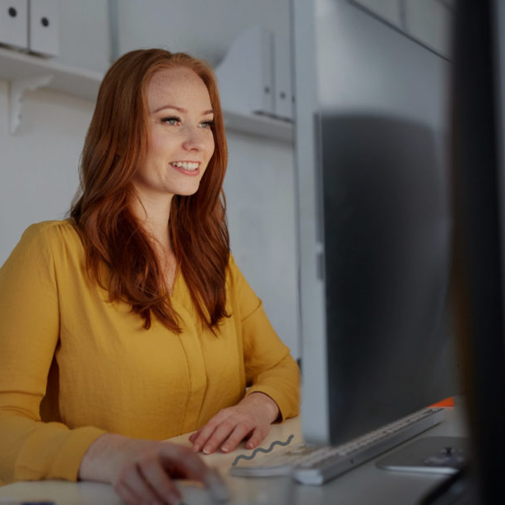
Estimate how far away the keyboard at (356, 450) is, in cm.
89.5
